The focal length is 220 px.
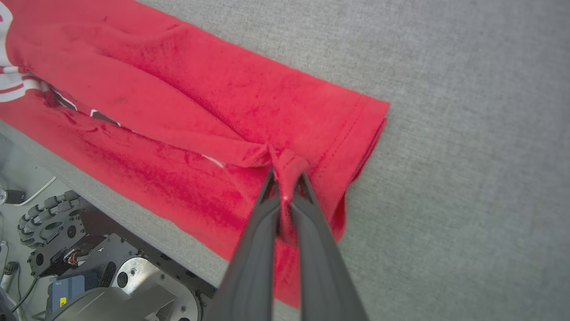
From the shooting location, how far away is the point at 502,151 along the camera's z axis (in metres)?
0.116

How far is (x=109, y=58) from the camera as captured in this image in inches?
6.61

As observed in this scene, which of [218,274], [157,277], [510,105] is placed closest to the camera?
[510,105]

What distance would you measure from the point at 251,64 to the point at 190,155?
78 mm

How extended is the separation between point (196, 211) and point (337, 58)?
14.0 cm

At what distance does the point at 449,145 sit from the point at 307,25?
0.117 metres

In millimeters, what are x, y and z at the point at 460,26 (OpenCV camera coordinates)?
(109, -80, 128)

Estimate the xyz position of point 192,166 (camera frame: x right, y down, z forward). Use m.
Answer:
(-0.066, 0.006, 0.157)

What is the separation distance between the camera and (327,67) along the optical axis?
139 mm

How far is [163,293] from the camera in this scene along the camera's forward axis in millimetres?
359

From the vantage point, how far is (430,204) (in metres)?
0.121

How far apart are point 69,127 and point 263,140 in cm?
18.3

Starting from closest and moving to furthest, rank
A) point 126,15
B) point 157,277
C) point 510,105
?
1. point 510,105
2. point 126,15
3. point 157,277

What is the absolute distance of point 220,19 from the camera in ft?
0.529

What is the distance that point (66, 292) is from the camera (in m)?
0.373

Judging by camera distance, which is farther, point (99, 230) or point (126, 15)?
point (99, 230)

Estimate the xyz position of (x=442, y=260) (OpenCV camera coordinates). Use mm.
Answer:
(89, 57, 117)

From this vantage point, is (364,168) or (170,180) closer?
(364,168)

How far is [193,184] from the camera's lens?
0.155m

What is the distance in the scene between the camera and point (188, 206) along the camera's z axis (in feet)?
0.506

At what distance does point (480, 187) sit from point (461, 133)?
32 millimetres

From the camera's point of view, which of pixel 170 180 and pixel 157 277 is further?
pixel 157 277
